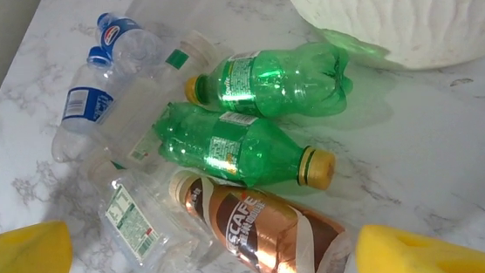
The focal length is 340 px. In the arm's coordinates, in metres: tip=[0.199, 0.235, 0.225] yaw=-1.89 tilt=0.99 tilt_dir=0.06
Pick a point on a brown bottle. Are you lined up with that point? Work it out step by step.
Brown bottle: at (297, 248)
Where the gripper would land if lowered straight down: (339, 263)
Error right in the picture ~ -0.021 m
Error up in the picture ~ 0.009 m
Picture right, in the arm's axes = (cos(yaw), sin(yaw)) = (cos(-1.89), sin(-1.89)) = (-0.314, -0.949)
Picture up, in the arm's axes = (-sin(yaw), cos(yaw)) = (0.949, -0.314)
Move = error right * picture right + error up * picture up = -0.021 * (-0.314, -0.949) + 0.009 * (0.949, -0.314) = (0.015, 0.017) m
New position = tip + move = (0.199, 0.235) + (0.015, 0.017) = (0.214, 0.252) m
Length of the move = sqrt(0.015**2 + 0.017**2) = 0.023 m
Lined up (within 0.02 m)? 0.023 >= 0.02, so no
